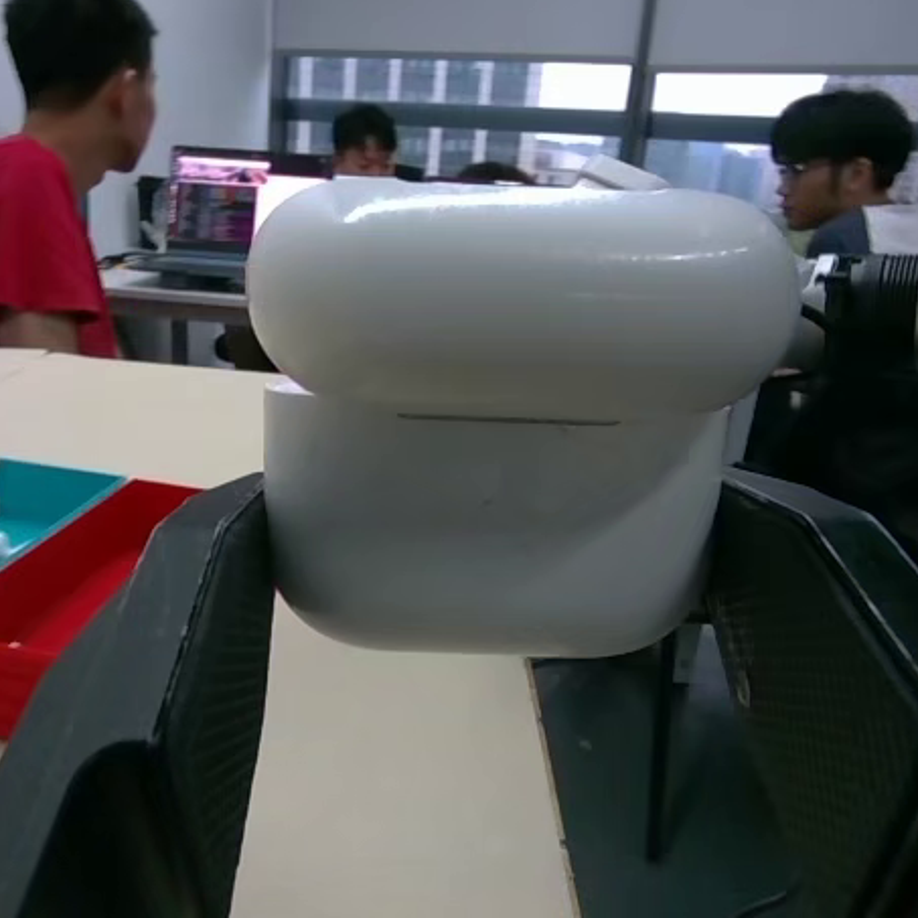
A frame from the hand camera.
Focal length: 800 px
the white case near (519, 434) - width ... 5.0 cm
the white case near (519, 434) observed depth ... 8.3 cm
